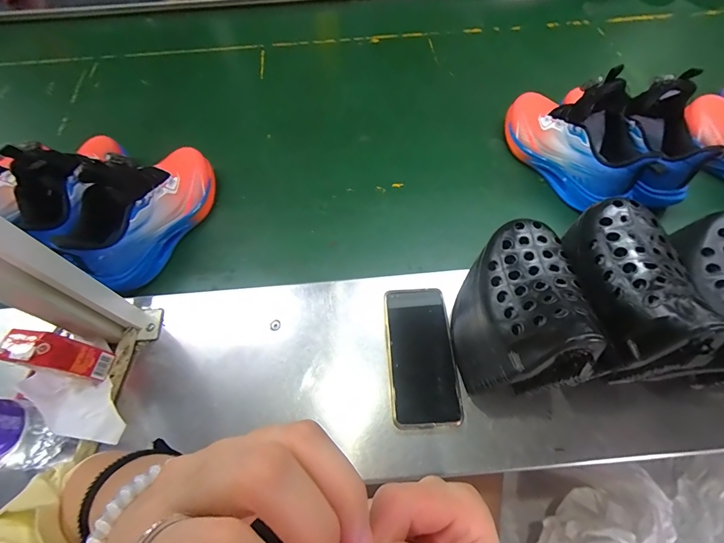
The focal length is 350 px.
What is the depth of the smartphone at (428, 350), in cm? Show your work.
Edges: (418, 289), (429, 426)
Actual size across the view ≈ 16.0 cm
Apparent size = √((429 − 418)² + (426 − 289)²) = 137 px
Depth = focal length × actual size ÷ apparent size = 350 × 16.0 ÷ 137 = 40.9 cm
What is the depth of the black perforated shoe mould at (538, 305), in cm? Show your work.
Edges: (523, 218), (523, 393)
Actual size across the view ≈ 17.1 cm
Apparent size = 393 − 218 = 175 px
Depth = focal length × actual size ÷ apparent size = 350 × 17.1 ÷ 175 = 34.2 cm
